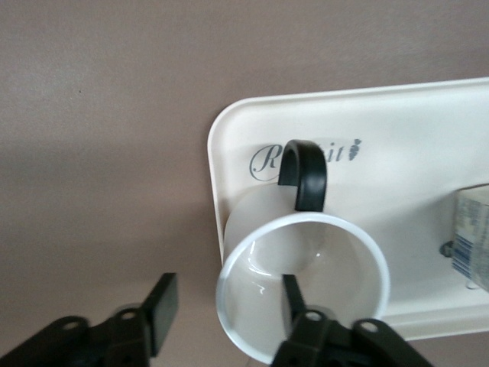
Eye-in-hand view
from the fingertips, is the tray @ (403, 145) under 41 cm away yes
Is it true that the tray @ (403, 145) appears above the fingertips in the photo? yes
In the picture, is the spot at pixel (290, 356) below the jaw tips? yes
